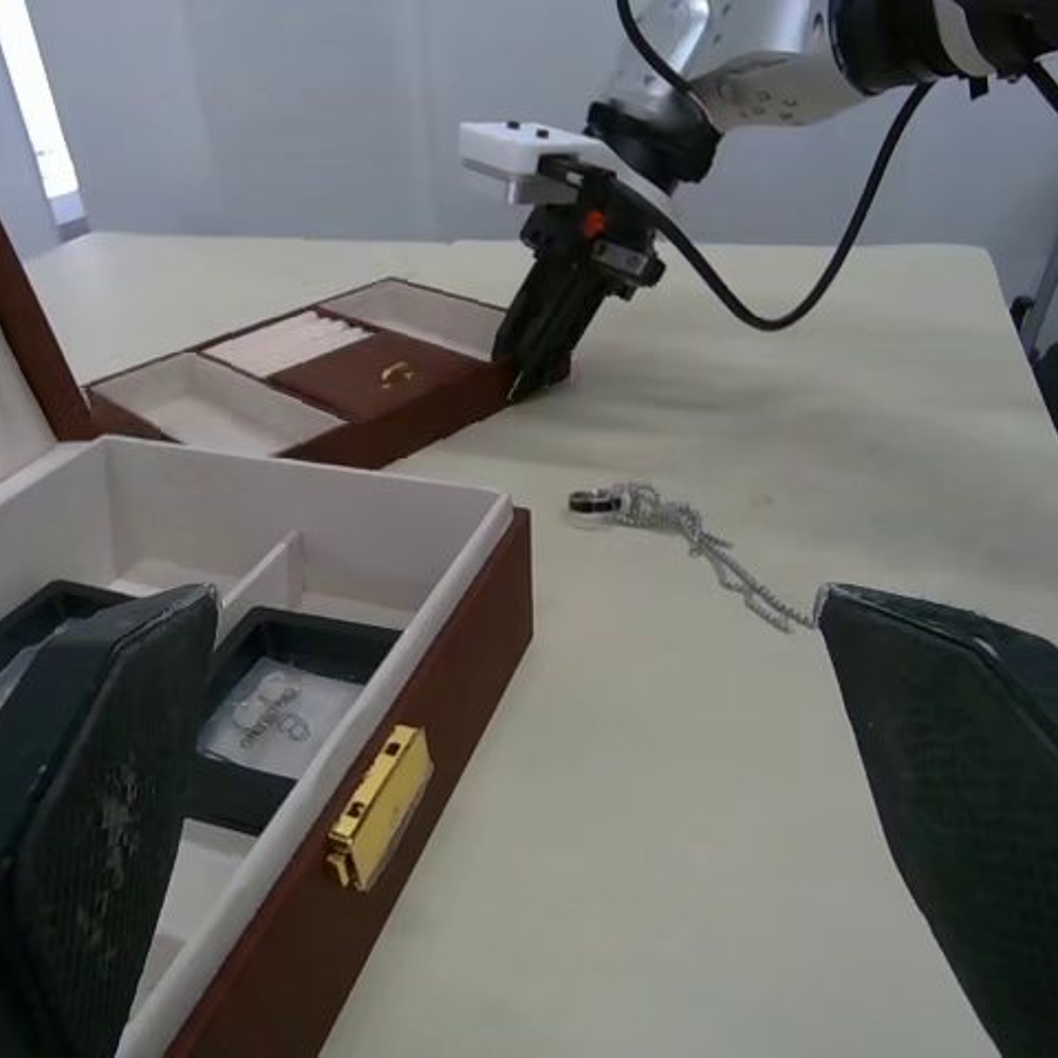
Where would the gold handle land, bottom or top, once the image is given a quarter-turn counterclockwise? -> bottom
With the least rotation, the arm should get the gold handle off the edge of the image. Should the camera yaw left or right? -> right
